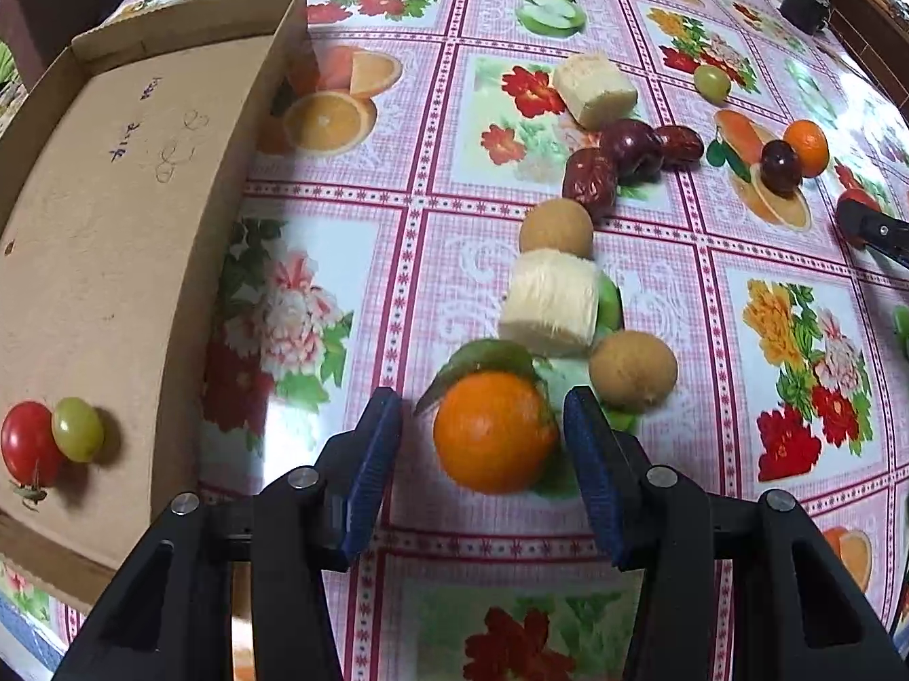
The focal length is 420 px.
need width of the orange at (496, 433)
Approx. 3.1cm
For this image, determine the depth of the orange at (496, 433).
Approx. 9.7cm
